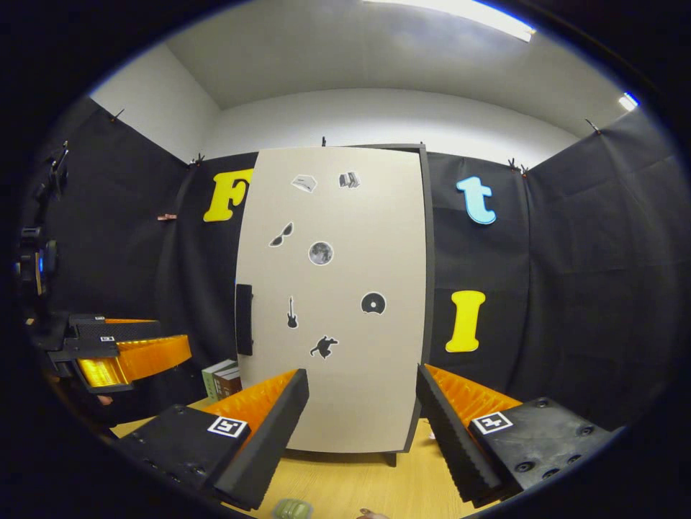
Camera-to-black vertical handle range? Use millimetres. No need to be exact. 369 millimetres
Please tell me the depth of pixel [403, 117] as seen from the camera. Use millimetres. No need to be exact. 1044 millimetres
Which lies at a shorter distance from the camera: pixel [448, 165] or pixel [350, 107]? pixel [448, 165]
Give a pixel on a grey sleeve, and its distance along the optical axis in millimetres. I don't see the grey sleeve anywhere in the frame.
